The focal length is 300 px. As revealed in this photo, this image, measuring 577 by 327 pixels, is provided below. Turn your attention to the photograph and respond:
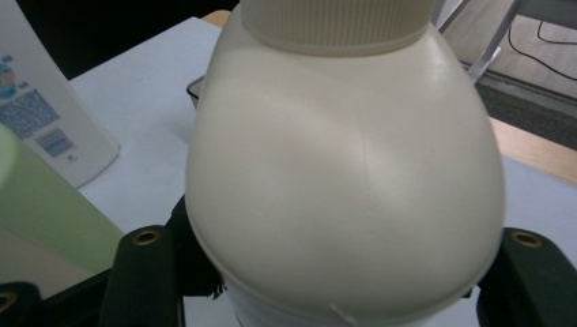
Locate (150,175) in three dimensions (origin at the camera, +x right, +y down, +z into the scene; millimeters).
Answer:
(-159, 14, 341)

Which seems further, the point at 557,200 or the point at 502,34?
the point at 502,34

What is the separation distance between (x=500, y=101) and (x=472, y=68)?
0.699 feet

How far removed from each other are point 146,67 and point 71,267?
1.273 feet

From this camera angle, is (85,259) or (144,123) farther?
(144,123)

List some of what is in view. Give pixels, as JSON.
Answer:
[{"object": "cream bottle", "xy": [347, 164]}]

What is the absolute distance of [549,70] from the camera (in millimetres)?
1434

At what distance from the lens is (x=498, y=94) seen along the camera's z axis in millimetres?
1339

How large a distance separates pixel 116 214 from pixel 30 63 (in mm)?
156

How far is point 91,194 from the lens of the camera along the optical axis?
1.072 feet

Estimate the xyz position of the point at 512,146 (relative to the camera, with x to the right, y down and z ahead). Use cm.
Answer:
(28.7, -2.1, 37.6)

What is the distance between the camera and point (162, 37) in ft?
1.711

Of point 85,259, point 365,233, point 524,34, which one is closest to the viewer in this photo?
point 365,233

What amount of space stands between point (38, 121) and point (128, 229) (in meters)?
0.128

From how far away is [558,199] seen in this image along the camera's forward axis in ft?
1.007

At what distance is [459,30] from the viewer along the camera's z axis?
1.647 m

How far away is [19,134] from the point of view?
10.31 inches

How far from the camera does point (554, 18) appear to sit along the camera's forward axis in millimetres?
1226
